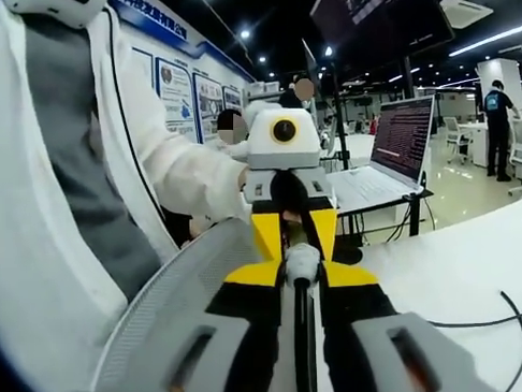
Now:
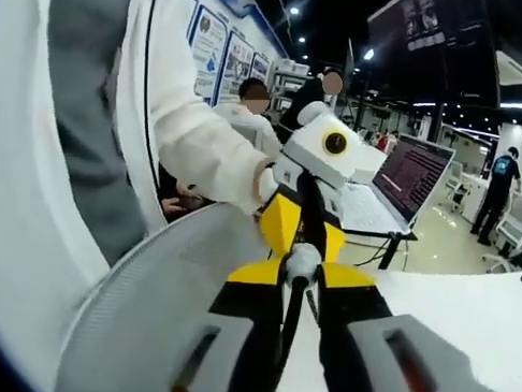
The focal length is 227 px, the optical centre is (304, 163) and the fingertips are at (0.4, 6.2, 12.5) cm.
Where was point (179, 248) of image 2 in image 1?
[196, 270]
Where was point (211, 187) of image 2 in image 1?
[207, 211]
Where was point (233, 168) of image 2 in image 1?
[218, 187]
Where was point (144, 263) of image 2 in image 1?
[163, 290]
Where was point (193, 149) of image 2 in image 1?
[180, 181]
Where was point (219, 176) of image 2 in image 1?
[209, 199]
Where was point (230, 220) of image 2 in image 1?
[239, 234]
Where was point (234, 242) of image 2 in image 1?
[251, 254]
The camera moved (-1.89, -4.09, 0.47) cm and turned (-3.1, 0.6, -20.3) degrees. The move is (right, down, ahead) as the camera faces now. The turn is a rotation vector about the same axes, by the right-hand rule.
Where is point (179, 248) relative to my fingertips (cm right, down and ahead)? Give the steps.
Same point in image 1: (196, 270)
Lens distortion: too large to triangulate
Depth: about 23.5 cm
Right of the camera: about -15.3 cm
Down from the camera: about 10.5 cm
From the fingertips = (right, down, depth) - fingertips = (-15.3, 10.5, 23.5) - (0.4, 6.2, 12.5) = (-15.7, 4.3, 11.0) cm
Would closing now pinch that exact spot? no
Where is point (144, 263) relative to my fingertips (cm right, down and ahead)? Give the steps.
Same point in image 1: (163, 290)
Lens distortion: too large to triangulate
Depth: about 17.6 cm
Right of the camera: about -16.7 cm
Down from the camera: about 10.5 cm
From the fingertips = (right, down, depth) - fingertips = (-16.7, 10.5, 17.6) - (0.4, 6.2, 12.5) = (-17.1, 4.3, 5.1) cm
Would closing now pinch that exact spot? no
